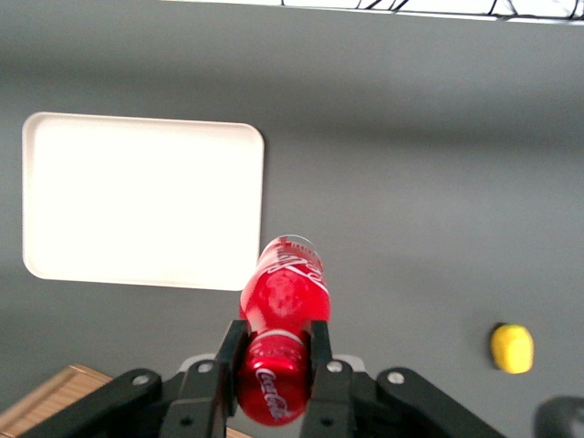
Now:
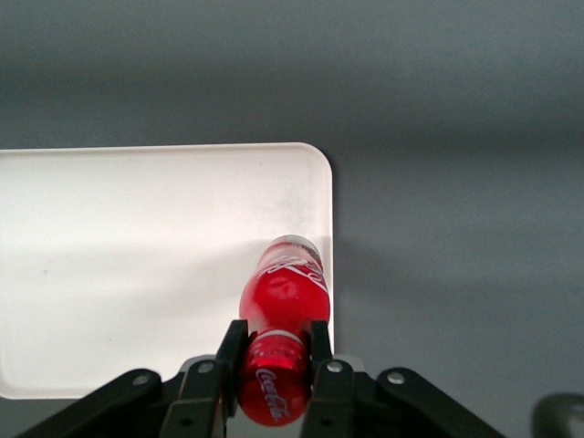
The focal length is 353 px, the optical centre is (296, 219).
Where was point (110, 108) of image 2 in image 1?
[124, 91]
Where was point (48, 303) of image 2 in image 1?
[72, 216]
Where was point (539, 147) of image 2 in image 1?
[398, 139]
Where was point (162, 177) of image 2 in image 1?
[155, 139]
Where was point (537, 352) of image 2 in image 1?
[391, 274]
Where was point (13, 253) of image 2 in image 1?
[51, 181]
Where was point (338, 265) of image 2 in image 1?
[264, 205]
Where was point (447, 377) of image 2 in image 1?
[331, 286]
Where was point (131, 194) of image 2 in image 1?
[133, 148]
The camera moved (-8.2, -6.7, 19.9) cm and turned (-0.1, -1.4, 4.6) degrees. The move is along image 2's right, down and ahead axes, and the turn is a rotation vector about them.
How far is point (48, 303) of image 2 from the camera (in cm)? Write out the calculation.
Match in image 1: (72, 216)
Lens distortion: small
With the camera's turn undone = (72, 216) rotated by (0.1, 1.4, -4.6) degrees = (84, 233)
Disparity in y = 233 − 303 = -70 px
Pixels from centre = 233 − 219 = 14 px
Depth = (focal length × move down − pixels from centre × move ahead) ÷ disparity = (353 × (-6.7) − 14 × 19.9) ÷ (-70) = (-2365.1 − 278.6) ÷ (-70) = -2643.7 ÷ (-70) = 37.8 cm
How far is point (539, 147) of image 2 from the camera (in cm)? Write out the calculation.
Match in image 1: (398, 139)
Lens distortion: small
With the camera's turn undone = (398, 139) rotated by (0.1, 1.4, -4.6) degrees = (401, 129)
Disparity in x = 401 − 539 = -138 px
Pixels from centre = 401 − 296 = 105 px
Depth = (focal length × move right − pixels from centre × move ahead) ÷ disparity = (353 × (-8.2) − 105 × 19.9) ÷ (-138) = (-2894.6 − 2089.5) ÷ (-138) = -4984.1 ÷ (-138) = 36.1 cm
